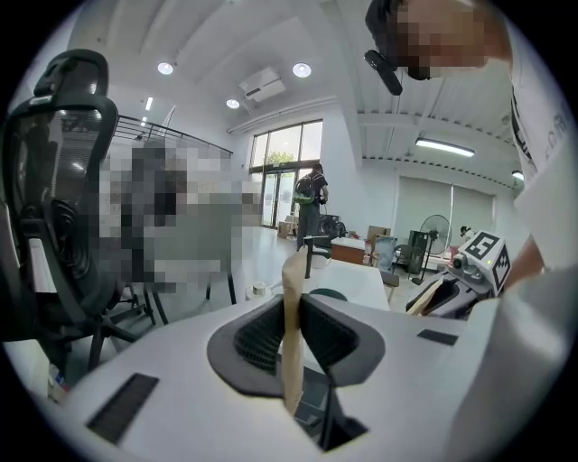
Input: Work out how far point (384, 143) is from the camera's viewpoint. A rough figure will do.
Output: It's 2.3 meters away.
Input: For this image, determine the depth of point (373, 152). A rough figure will do.
Output: It's roughly 2.9 meters from the lens.
Input: How far apart are point (358, 136) and point (276, 181) in real space, point to point? A rough figure will do.
Output: Straight line: 3.5 meters.
Input: Looking at this photo, what's the depth of point (332, 273)? A rough figure will do.
Output: I'd say 0.6 meters.
Input: which one closer to camera, point (337, 230) or point (276, 181)?
Output: That's point (337, 230).
